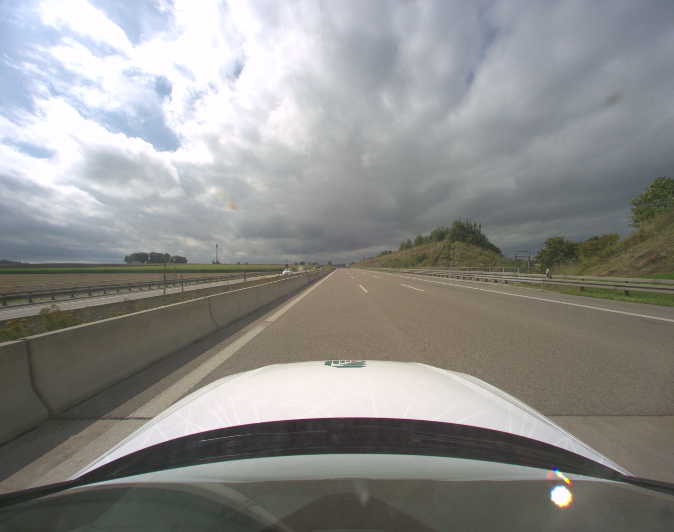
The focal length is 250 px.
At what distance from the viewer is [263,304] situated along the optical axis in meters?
9.71

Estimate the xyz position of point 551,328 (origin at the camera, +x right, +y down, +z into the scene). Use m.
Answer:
(4.99, 1.52, 6.00)

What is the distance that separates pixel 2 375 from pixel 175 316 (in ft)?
8.13

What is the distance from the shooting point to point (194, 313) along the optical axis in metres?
5.48

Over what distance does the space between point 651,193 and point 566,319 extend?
2989cm

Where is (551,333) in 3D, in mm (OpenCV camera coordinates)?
(4652, 1510, 5589)

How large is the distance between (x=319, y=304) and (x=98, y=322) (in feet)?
23.3

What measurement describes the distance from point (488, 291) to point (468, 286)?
3.91 meters

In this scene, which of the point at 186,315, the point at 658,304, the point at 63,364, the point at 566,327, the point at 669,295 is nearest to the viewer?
the point at 63,364

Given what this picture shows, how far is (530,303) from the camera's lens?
9856 millimetres

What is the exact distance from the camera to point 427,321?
22.7 feet

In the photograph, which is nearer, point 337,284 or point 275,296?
point 275,296

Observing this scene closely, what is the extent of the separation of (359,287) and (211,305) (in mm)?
12495

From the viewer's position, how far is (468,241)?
2460 inches

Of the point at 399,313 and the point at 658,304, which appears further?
the point at 658,304

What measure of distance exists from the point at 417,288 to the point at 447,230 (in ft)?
219

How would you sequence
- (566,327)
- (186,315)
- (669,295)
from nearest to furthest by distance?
(186,315)
(566,327)
(669,295)

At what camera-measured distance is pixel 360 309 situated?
892 centimetres

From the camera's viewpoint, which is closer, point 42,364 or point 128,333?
point 42,364

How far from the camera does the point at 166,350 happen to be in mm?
4351

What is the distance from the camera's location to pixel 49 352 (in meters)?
2.79

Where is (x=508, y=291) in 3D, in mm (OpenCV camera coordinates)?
(9658, 1523, 14609)

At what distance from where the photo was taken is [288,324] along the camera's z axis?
21.5 ft
